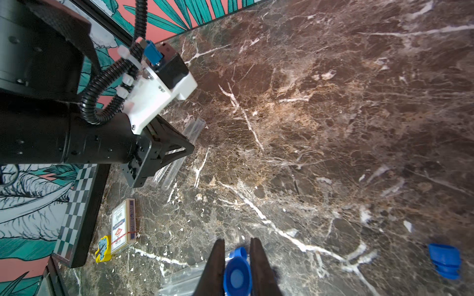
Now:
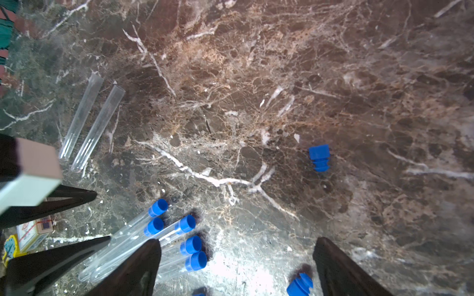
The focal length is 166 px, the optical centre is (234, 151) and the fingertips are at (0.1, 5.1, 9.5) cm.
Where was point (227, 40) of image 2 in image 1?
[323, 109]
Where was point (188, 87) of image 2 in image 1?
[277, 144]
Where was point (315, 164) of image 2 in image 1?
[439, 267]
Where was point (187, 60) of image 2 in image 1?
[278, 120]
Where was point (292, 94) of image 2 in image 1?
[401, 176]
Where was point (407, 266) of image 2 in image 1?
out of view
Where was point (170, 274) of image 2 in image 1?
out of view
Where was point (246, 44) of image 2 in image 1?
[345, 115]
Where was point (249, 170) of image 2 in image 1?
[343, 245]
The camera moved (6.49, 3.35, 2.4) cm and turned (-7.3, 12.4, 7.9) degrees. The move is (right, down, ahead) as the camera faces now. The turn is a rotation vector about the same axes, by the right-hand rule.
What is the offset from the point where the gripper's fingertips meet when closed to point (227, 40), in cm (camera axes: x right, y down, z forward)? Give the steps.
Same point in image 1: (323, 109)
Lens distortion: small
With the camera's turn undone = (323, 109) rotated by (7.3, -12.4, -7.9) degrees = (276, 81)
Disparity in x = 276 - 227 = 49 px
Pixels from centre = 276 - 234 = 42 px
Depth = (focal length * move right - pixels from centre * move ahead) / disparity = (166 * 6.49 - 42 * 2.4) / 49 = (1077.34 - 100.8) / 49 = 976.54 / 49 = 19.9 cm
Right of the camera: about -0.8 cm
Down from the camera: about -12.4 cm
Offset = (right, down, depth) - fingertips = (-0.8, -12.4, 19.9) - (0.1, 5.1, 9.5) = (-0.9, -17.5, 10.4) cm
Between the fingers? no
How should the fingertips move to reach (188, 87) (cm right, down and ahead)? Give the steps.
Same point in image 1: (277, 144)
Lens distortion: small
With the camera's turn undone = (277, 144) rotated by (7.3, -12.4, -7.9) degrees = (238, 120)
Disparity in x = 238 - 188 = 50 px
Pixels from centre = 238 - 234 = 4 px
Depth = (focal length * move right - pixels from centre * move ahead) / disparity = (166 * 6.49 - 4 * 2.4) / 50 = (1077.34 - 9.6) / 50 = 1067.74 / 50 = 21.4 cm
Right of the camera: about -6.0 cm
Down from the camera: about -7.8 cm
Offset = (right, down, depth) - fingertips = (-6.0, -7.8, 21.4) - (0.1, 5.1, 9.5) = (-6.1, -12.9, 11.9) cm
Between the fingers? no
